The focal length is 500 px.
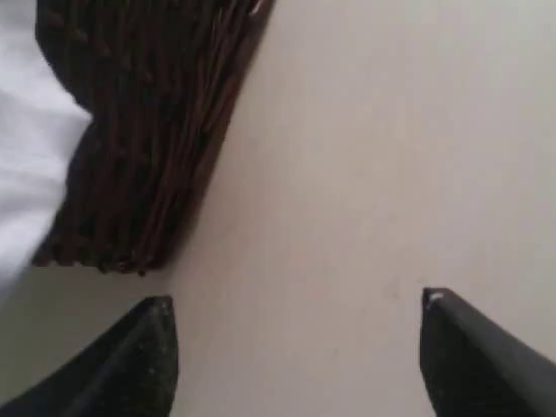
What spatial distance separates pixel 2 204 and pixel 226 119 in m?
0.211

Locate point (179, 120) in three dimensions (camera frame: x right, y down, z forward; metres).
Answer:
(-0.055, -0.049, 0.280)

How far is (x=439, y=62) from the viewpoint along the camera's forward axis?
0.826ft

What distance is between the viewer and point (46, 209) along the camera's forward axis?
11.5 cm

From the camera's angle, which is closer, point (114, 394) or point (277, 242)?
point (114, 394)

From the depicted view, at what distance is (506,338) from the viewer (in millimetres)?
91

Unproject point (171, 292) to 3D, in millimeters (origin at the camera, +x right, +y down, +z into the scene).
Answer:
(-64, 51, 305)

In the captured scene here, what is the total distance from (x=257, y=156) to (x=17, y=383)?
0.238 meters

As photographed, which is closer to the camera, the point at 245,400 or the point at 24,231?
the point at 24,231

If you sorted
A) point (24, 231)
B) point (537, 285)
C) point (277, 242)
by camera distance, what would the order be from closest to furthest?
point (24, 231) → point (537, 285) → point (277, 242)

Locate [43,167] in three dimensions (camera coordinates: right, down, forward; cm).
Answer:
(-5.4, -0.9, 11.7)

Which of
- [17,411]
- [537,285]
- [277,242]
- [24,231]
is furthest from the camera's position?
[277,242]

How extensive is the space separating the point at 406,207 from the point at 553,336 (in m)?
0.081

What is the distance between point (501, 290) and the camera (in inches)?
8.18

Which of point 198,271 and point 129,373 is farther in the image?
point 198,271

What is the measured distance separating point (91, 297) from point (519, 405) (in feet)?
1.026

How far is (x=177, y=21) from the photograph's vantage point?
26.1 cm

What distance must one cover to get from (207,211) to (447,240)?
14.5cm

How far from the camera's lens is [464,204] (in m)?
0.224

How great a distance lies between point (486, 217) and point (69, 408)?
19.0cm

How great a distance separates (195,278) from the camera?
0.977 feet

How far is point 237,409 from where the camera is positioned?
0.264m

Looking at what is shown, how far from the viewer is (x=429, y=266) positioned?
0.227 meters
